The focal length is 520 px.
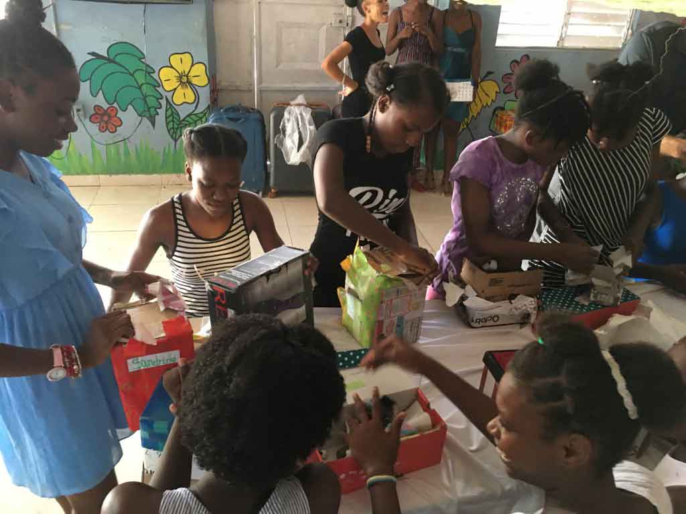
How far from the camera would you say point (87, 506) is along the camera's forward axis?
1292 mm

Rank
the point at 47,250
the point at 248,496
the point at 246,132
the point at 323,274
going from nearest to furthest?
the point at 248,496 < the point at 47,250 < the point at 323,274 < the point at 246,132

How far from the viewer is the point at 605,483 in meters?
0.91

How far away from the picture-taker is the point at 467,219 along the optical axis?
1652mm

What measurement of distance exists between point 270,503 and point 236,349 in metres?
0.27

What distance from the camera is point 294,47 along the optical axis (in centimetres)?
478

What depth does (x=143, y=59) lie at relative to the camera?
438 centimetres

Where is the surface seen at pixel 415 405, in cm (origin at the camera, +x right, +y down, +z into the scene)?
(16, 33, 114)

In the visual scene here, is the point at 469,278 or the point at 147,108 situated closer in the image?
the point at 469,278

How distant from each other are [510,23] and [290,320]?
4856 millimetres

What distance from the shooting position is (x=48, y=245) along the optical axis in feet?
3.45

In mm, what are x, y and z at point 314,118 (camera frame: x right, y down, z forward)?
(-252, -1224, 4559)

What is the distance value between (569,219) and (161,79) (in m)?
3.80

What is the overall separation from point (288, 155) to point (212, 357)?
3.94 meters

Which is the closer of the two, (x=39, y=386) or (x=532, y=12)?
(x=39, y=386)

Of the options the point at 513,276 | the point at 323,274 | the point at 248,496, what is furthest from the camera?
the point at 323,274

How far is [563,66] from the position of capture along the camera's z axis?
17.2 feet

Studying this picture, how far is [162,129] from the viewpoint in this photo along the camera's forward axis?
466cm

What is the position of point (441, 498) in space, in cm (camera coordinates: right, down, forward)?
(20, 48, 103)

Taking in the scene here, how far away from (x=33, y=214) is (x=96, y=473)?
0.64m

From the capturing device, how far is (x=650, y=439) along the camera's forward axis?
1141mm

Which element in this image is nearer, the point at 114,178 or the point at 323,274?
the point at 323,274

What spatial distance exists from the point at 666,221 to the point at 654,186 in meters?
0.14
